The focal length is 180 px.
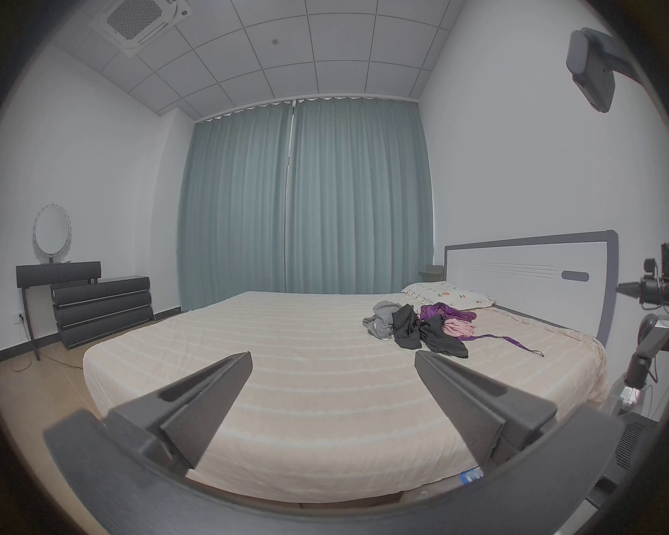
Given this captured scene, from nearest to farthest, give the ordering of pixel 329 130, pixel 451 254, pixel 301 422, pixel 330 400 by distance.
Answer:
pixel 301 422, pixel 330 400, pixel 451 254, pixel 329 130

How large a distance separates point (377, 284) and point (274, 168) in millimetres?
1813

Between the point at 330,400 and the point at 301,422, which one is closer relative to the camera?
the point at 301,422

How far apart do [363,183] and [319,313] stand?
154.7 centimetres

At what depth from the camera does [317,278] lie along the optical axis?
1.98m

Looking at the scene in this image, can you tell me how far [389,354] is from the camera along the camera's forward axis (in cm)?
57.8

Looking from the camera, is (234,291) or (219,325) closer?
(219,325)

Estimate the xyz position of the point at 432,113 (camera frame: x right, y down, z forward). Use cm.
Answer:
(114.6, -179.3, 152.8)

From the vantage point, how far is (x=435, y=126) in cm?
154.6

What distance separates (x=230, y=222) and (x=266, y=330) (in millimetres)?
1732

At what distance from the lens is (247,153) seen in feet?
6.30

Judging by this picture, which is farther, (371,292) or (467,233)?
(371,292)

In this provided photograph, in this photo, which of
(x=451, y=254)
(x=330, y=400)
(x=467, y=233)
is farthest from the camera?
(x=451, y=254)

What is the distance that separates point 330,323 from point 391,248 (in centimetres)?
133.1

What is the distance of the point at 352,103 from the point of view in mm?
1847

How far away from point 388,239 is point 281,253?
3.960 ft

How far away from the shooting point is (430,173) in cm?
185.7

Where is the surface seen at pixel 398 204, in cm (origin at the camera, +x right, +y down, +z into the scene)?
(73.2, -71.5, 191.3)

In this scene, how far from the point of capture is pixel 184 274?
6.624ft

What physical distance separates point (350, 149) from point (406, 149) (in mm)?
700

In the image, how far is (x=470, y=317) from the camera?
682 mm

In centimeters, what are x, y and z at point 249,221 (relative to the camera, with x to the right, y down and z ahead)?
(-98.6, -53.5, 196.0)

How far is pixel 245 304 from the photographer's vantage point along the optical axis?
47.85 inches
